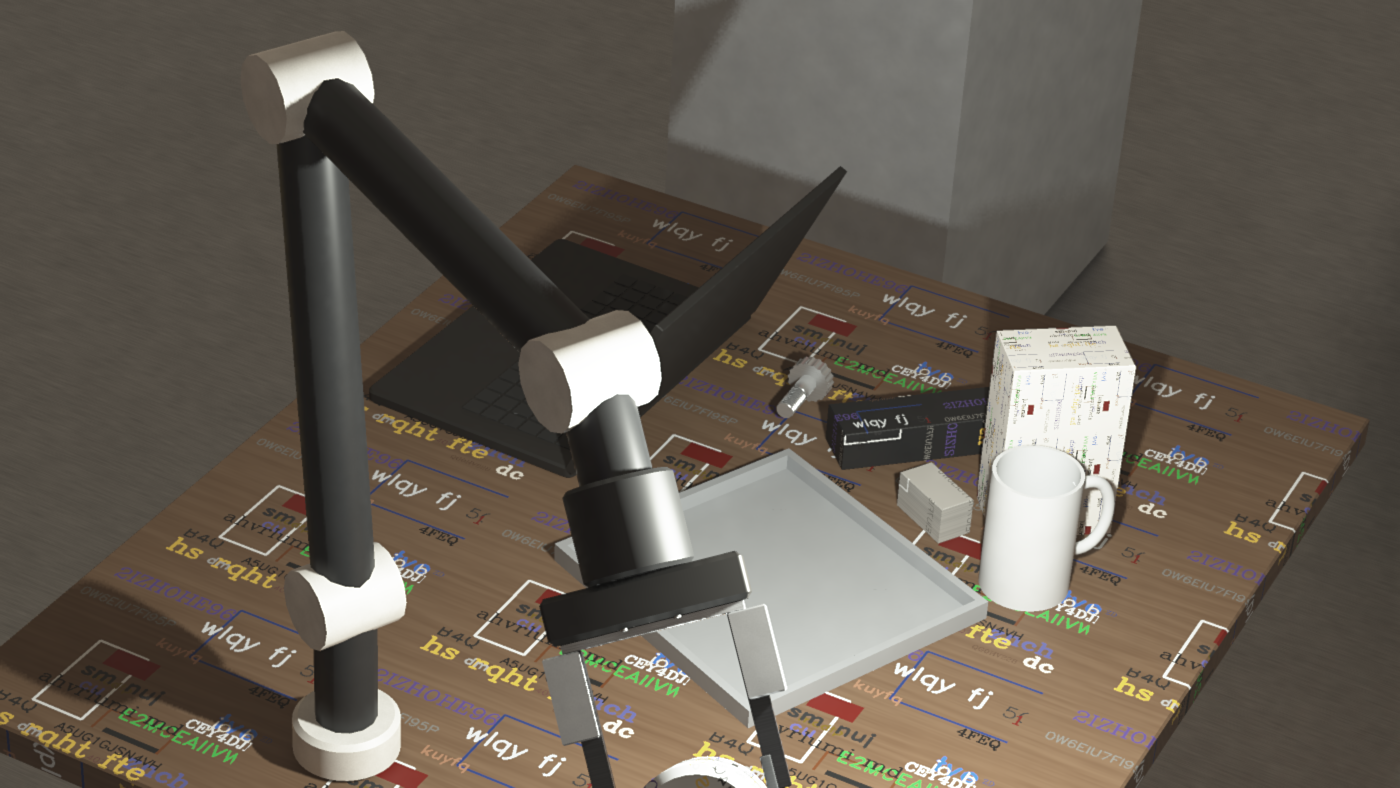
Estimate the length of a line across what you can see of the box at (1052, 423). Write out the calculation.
Physical span ~ 11.3 cm
Opposite edges: (987, 415), (1125, 432)
Span in pixels = sqrt((1125 - 987)**2 + (432 - 415)**2) = 139 px
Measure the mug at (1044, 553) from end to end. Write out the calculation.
Physical span ~ 13.0 cm
Opposite edges: (1037, 610), (1058, 450)
Span in pixels = sqrt((1058 - 1037)**2 + (610 - 450)**2) = 161 px
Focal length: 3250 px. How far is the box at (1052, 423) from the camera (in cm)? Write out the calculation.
Depth = focal length * physical span / span in pixels = 3250 * 11.3 / 139 = 264.2 cm
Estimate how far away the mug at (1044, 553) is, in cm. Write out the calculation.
Depth = focal length * physical span / span in pixels = 3250 * 13.0 / 161 = 262.4 cm
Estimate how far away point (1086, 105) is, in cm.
413.7
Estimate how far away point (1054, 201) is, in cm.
414.1
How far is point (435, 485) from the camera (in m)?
2.71
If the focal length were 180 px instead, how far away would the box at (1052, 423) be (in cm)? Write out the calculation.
Depth = focal length * physical span / span in pixels = 180 * 11.3 / 139 = 14.6 cm
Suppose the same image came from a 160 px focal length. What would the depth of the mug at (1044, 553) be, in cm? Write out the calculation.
Depth = focal length * physical span / span in pixels = 160 * 13.0 / 161 = 12.9 cm
